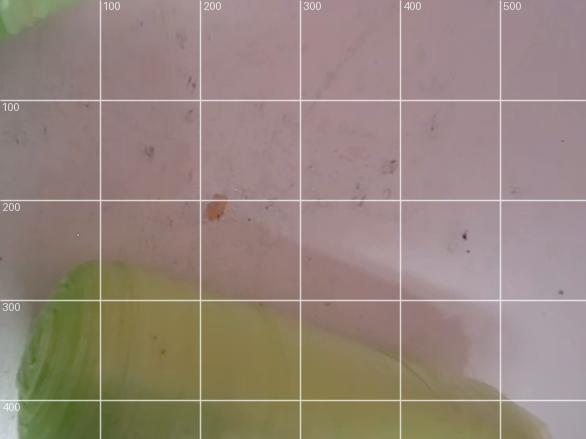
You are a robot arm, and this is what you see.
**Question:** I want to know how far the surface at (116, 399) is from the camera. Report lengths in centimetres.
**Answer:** 11.0

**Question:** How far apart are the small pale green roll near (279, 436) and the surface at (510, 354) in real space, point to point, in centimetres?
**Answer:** 13.6

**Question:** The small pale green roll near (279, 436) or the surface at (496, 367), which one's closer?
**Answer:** small pale green roll near (279, 436)

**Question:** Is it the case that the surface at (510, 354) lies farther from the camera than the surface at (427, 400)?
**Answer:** yes

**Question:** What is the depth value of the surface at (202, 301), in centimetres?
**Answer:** 12.7

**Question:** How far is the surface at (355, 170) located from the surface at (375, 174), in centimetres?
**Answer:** 0.8

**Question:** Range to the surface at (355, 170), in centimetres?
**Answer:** 19.0

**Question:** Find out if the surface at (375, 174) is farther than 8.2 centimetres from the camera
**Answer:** yes

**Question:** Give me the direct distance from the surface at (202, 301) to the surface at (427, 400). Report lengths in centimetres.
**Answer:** 7.0

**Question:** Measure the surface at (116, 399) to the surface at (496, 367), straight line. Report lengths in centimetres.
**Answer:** 17.0

